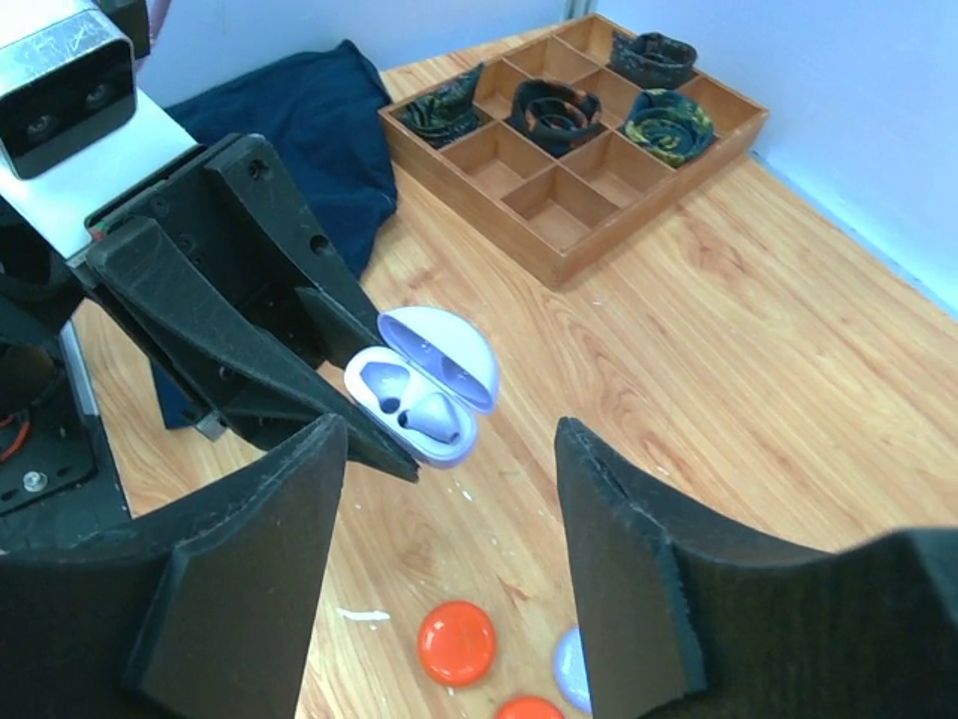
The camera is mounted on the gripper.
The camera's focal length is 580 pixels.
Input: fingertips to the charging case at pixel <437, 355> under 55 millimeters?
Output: Yes.
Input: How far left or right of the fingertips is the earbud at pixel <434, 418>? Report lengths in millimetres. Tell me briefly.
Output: Should be 6 millimeters to the left.
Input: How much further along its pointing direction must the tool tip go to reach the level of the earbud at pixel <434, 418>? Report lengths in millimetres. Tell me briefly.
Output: About 21 millimeters along the axis.
